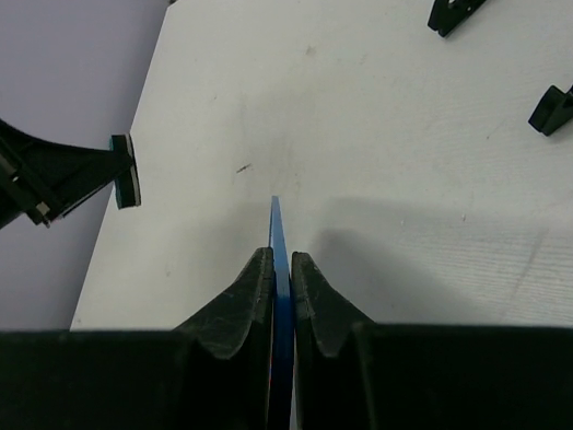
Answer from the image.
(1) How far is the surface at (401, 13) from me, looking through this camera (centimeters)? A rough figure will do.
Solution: Looks like 44 cm.
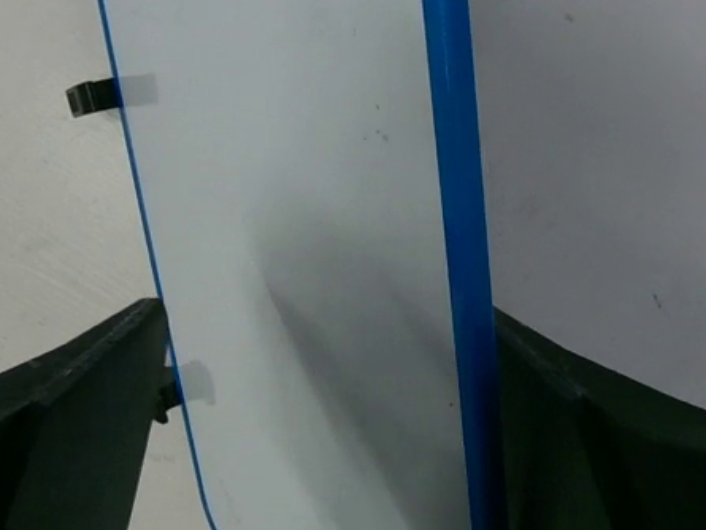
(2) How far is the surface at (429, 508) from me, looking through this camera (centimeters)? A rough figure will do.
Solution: Looks like 15 cm.
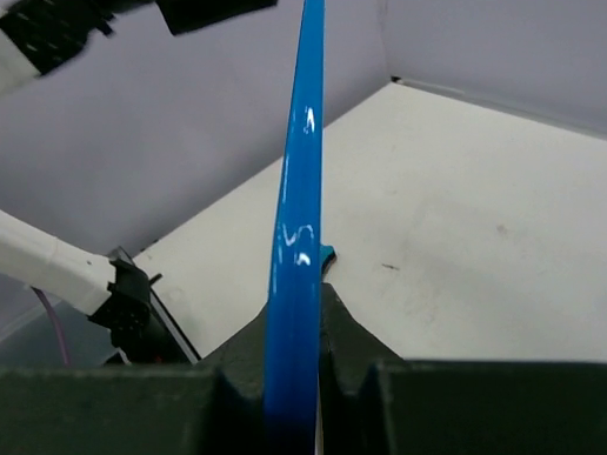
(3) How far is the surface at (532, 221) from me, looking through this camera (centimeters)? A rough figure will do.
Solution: Looks like 66 cm.
